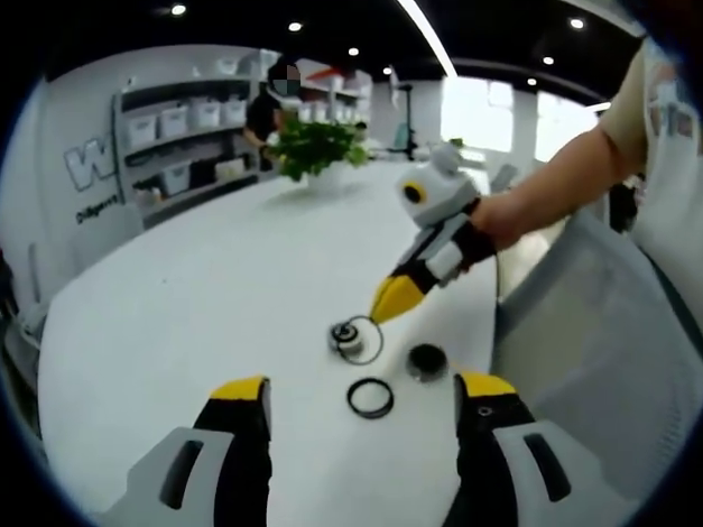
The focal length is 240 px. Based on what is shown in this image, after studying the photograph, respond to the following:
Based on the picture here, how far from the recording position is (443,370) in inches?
9.03

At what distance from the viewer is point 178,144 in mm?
1796

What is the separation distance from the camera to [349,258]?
449 mm

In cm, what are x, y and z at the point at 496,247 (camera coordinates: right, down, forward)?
(16.8, -2.0, 24.1)

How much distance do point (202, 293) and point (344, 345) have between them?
0.289 meters

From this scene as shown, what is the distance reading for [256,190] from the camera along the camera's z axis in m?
1.092

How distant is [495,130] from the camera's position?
3.793 metres

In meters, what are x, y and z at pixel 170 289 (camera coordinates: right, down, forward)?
(-0.365, 0.051, 0.379)

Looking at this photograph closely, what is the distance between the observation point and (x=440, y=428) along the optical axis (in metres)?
0.171

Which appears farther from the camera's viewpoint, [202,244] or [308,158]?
[308,158]

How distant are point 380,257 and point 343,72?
4515mm

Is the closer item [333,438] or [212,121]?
[333,438]

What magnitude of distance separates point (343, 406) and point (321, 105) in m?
3.695

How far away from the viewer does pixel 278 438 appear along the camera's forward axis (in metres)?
0.169

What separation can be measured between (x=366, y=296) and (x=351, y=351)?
10.9 cm

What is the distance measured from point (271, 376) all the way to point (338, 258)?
263 mm

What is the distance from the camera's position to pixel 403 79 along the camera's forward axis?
417.3 centimetres

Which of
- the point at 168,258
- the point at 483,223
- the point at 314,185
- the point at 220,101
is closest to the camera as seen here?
the point at 483,223

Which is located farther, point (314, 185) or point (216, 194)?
point (216, 194)

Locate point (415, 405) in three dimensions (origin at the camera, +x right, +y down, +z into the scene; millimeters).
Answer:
(62, 138, 197)

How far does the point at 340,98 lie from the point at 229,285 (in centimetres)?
400.2

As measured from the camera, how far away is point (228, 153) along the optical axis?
2.363m

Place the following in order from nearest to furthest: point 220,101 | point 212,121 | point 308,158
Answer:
point 308,158 < point 212,121 < point 220,101
